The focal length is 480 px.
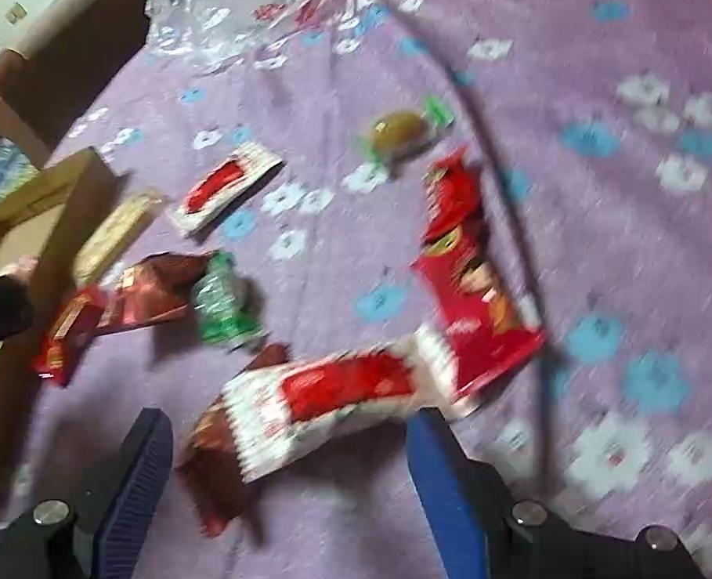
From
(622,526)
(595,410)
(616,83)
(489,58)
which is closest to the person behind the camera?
(622,526)

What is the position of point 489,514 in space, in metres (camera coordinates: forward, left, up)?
(0.079, -0.025, -0.040)

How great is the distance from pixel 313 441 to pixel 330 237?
0.108 metres

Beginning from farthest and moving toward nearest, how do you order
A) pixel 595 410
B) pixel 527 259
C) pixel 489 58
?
pixel 489 58, pixel 527 259, pixel 595 410

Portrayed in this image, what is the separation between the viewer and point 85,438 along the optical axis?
0.702ft

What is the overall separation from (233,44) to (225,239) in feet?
0.770

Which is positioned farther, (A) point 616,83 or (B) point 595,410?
(A) point 616,83

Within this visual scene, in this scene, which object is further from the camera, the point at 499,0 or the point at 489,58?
the point at 499,0

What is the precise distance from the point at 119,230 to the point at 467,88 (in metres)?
0.241

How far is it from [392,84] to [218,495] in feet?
0.774

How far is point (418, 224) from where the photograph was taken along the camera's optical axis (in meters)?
0.204

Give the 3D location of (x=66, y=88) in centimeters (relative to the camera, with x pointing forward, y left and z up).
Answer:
(124.0, 90.2, 65.6)

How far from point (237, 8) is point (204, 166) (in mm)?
180

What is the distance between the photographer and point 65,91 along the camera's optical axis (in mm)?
1240

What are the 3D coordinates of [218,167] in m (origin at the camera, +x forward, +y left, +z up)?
(0.305, 0.090, 0.082)

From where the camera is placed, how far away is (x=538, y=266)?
0.168 meters

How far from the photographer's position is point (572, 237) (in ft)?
0.550

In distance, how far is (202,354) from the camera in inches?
8.42

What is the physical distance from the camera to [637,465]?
116 mm

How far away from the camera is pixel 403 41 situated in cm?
26.5

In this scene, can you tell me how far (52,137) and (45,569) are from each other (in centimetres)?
155.7

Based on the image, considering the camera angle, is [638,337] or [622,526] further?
[638,337]

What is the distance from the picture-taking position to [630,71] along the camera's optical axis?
198mm
